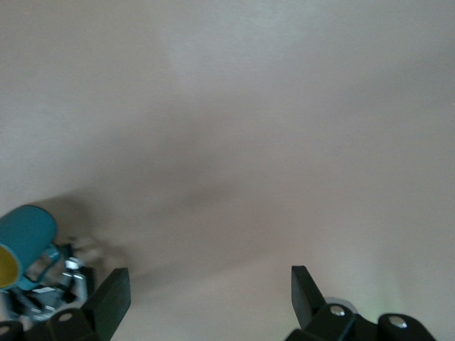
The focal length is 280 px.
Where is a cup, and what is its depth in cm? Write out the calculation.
Position in the image: (27, 227)
Edge pixels: (30, 205), (30, 289)
Size in the image = 289 - 205 = 84 px
Actual size ≈ 12.6 cm
Depth = focal length · actual size / size in the image = 280 · 12.6 / 84 = 42.0 cm
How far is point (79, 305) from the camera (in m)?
0.452
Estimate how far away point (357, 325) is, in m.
0.099
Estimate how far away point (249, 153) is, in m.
0.411
